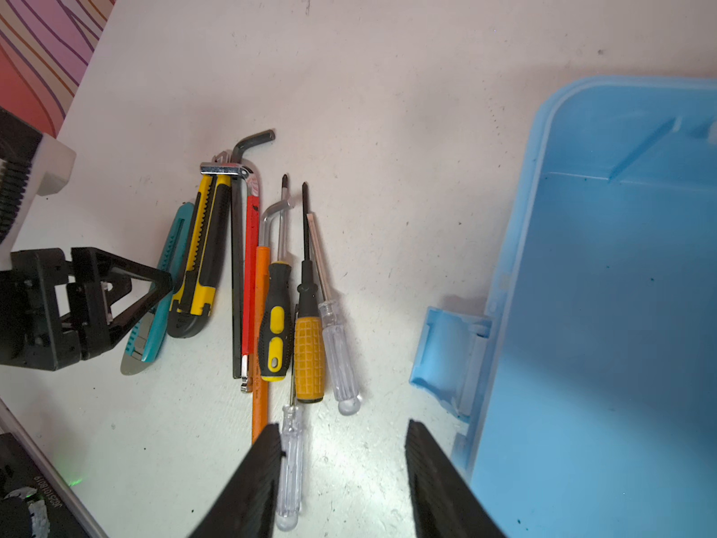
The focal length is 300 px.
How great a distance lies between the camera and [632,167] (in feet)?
0.591

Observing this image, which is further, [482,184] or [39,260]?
[482,184]

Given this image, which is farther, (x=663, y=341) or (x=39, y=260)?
(x=663, y=341)

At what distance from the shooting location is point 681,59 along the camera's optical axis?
7.78 inches

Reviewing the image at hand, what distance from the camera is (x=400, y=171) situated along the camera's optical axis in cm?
23.5

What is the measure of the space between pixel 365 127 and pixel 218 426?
0.262 meters

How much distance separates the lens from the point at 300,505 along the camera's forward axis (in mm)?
215

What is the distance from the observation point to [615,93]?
0.458ft

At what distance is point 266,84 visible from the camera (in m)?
0.286

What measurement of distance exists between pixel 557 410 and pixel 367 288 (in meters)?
0.133

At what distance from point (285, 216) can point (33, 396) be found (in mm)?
349

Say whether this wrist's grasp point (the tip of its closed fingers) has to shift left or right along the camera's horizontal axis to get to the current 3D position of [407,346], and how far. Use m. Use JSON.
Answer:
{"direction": "right", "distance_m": 0.041}

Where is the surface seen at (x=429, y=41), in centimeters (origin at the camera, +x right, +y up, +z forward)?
(5.7, 17.2, 24.6)

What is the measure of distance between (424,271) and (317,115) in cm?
16.0

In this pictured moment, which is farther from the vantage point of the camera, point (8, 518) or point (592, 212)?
point (8, 518)

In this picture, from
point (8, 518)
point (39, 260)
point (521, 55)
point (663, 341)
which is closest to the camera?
point (39, 260)

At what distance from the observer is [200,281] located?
0.249 m

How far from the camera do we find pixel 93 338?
0.182 m

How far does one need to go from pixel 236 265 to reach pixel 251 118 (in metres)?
0.138

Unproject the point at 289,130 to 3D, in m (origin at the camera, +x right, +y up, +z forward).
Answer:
(-0.064, 0.118, 0.270)

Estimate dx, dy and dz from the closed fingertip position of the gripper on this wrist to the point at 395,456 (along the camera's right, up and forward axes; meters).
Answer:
(0.032, -0.067, 0.109)

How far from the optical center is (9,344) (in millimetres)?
158

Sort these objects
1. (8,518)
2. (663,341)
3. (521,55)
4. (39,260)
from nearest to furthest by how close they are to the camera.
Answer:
1. (39,260)
2. (663,341)
3. (521,55)
4. (8,518)

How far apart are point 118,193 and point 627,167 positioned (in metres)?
0.447

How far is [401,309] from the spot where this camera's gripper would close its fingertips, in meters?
0.132

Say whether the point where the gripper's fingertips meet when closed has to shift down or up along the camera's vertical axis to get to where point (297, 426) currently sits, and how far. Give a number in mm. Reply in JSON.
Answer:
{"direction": "down", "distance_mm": 57}

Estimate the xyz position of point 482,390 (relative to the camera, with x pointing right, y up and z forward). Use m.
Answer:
(0.051, -0.048, 0.130)
